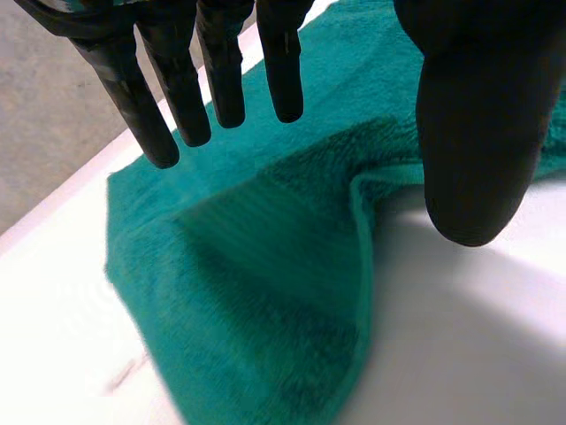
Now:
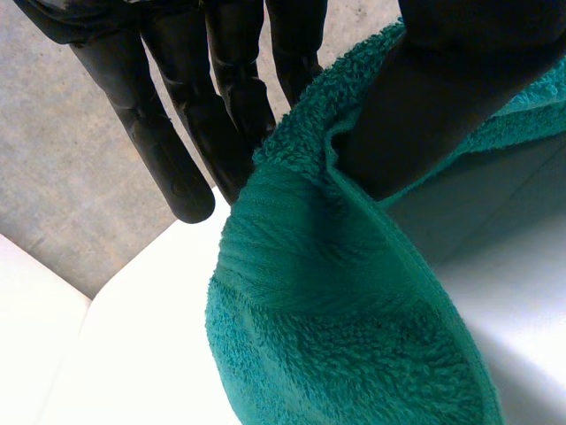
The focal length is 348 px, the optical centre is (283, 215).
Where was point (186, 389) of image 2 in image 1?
[44, 329]
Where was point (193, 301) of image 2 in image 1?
[67, 249]
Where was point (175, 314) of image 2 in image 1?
[48, 264]
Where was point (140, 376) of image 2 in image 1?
[0, 328]
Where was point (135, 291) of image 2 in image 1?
[13, 251]
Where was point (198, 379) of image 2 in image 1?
[58, 317]
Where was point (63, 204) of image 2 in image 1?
out of view
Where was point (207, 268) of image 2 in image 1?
[86, 217]
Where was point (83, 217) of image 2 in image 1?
out of view
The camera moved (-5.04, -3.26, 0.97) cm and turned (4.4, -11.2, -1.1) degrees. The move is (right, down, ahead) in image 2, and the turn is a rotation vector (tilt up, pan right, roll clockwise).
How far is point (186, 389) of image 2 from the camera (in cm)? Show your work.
Match in image 1: (44, 329)
Lens distortion: small
Corrected for the turn = (44, 329) rotated by (-4.4, 11.2, 1.1) degrees = (127, 342)
Shift in x = 127 - 186 = -59 px
Pixels from centre = 127 - 283 = -156 px
Depth = (focal length * move right - pixels from centre * move ahead) / shift = (348 * (-5.04) - (-156) * 0.97) / (-59) = (-1753.92 - (-151.32)) / (-59) = -1602.6 / (-59) = 27.2 cm
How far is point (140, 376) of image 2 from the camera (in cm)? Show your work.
Match in image 1: (0, 328)
Lens distortion: small
Corrected for the turn = (0, 328) rotated by (-4.4, 11.2, 1.1) degrees = (91, 338)
Shift in x = 91 - 140 = -49 px
Pixels from centre = 91 - 283 = -192 px
Depth = (focal length * move right - pixels from centre * move ahead) / shift = (348 * (-5.04) - (-192) * 0.97) / (-49) = (-1753.92 - (-186.24)) / (-49) = -1567.68 / (-49) = 32.0 cm
